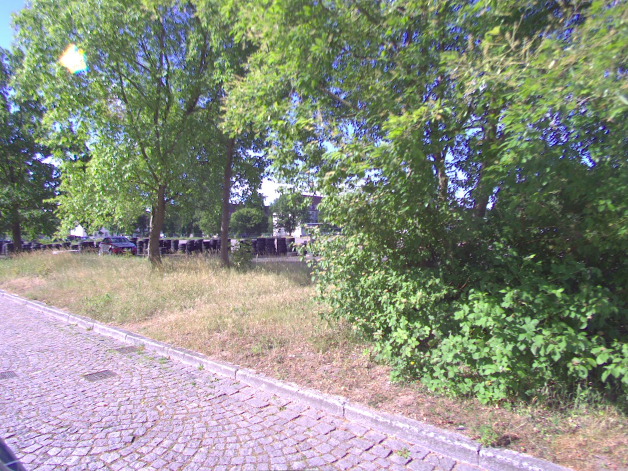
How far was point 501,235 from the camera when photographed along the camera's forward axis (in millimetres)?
4413

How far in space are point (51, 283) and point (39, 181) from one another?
665 inches

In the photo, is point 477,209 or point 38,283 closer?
point 477,209

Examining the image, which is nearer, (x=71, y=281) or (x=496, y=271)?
(x=496, y=271)

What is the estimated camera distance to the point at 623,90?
215 centimetres

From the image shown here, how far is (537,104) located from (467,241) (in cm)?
197

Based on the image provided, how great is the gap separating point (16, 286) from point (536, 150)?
41.9 ft

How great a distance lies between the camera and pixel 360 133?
2.91 meters

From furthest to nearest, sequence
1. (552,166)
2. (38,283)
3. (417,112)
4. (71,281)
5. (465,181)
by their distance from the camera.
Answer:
(38,283) > (71,281) > (465,181) > (552,166) > (417,112)

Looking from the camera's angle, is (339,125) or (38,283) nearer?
(339,125)

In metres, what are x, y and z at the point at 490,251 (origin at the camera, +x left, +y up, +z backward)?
(-1.83, -0.16, -4.20)

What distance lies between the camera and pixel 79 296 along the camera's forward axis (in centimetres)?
845

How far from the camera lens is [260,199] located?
41.0 feet

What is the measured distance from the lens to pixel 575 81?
7.31 feet

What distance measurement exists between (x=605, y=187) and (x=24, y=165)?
89.5ft

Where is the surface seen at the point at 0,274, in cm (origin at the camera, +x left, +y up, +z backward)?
(1075, -131, -1282)

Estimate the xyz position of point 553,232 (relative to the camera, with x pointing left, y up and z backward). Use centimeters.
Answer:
(-253, 3, -431)

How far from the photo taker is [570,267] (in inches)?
158

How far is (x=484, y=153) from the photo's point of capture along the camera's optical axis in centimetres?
287

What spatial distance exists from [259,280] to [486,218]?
222 inches

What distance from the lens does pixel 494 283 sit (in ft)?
12.8

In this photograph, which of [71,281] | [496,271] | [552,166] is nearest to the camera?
[552,166]

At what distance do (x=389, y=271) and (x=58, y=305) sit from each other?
7.24 m
